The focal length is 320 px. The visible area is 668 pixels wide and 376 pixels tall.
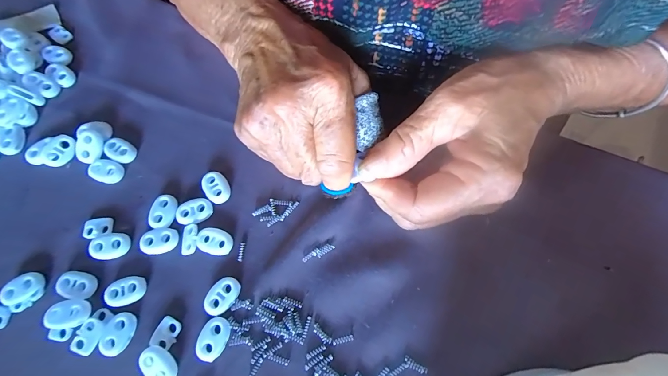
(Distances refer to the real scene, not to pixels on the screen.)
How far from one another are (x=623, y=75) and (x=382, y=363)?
206 mm

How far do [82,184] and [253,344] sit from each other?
15.8cm

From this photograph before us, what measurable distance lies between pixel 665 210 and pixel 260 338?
0.258 metres

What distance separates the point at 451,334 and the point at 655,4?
0.625ft

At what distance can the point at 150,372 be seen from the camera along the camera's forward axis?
6.73 inches

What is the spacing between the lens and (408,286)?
7.45 inches

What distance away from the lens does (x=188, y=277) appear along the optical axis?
19.5 cm

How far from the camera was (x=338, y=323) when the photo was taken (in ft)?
0.605

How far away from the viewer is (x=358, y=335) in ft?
0.599

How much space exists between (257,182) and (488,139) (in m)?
0.140

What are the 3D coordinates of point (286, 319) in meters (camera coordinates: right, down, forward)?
(-0.027, 0.076, 0.184)

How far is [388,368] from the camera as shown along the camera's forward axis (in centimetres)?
17.6

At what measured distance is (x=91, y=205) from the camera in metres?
0.213

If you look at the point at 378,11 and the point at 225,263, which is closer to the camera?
the point at 378,11

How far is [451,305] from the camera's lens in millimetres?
184

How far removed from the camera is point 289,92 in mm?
157

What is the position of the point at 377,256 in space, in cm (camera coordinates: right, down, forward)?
(2.6, 4.1, 19.3)

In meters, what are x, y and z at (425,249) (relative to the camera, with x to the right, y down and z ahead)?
(0.056, 0.037, 0.195)

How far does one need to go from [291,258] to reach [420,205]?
0.273ft

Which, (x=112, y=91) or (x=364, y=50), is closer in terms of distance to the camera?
(x=364, y=50)

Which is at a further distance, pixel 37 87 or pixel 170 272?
pixel 37 87
